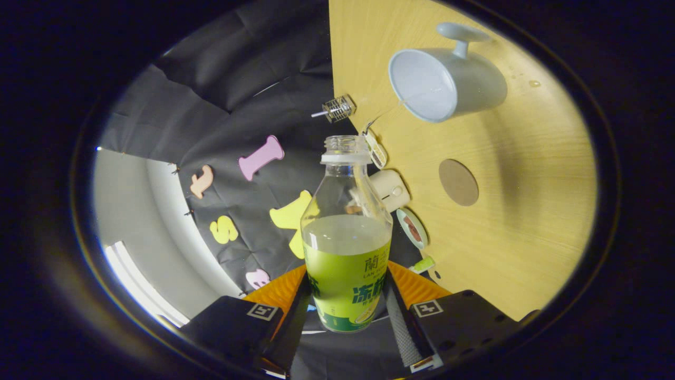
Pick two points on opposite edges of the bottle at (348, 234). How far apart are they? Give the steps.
Actual size: about 5.4 cm
Edge pixels: (301, 234), (391, 234)
Size in the image = 391 - 301 = 90 px
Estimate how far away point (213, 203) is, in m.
0.821
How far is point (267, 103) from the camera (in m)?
0.715
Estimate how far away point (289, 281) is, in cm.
10.3
